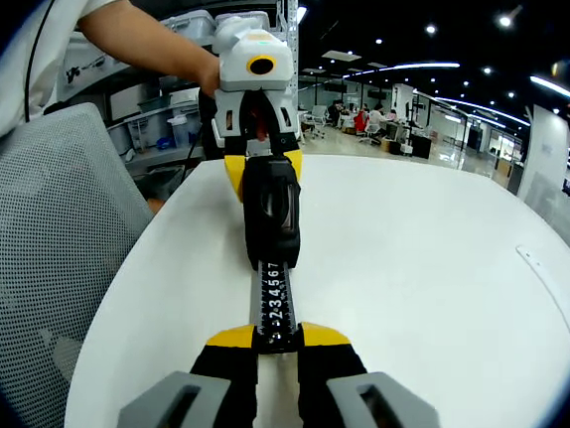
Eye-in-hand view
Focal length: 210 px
pixel [193, 263] z-depth: 0.178 m
sensor-to-pixel [433, 93] distance: 4.177 m
how much farther pixel [322, 260] is than pixel [275, 168]: 0.027 m
further back: pixel [301, 292] or pixel [434, 260]: Pixel [434, 260]
pixel [414, 270] depth (from camera): 0.171 m
Euclidean pixel [433, 93]–pixel [275, 168]: 6.842 m
